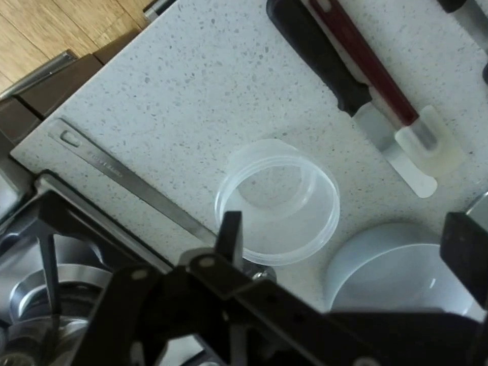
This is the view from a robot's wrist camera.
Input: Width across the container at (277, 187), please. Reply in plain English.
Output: The estimated width of the container at (277, 187) is 11.5 cm.
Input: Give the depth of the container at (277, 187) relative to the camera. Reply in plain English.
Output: The depth of the container at (277, 187) is 40.5 cm.
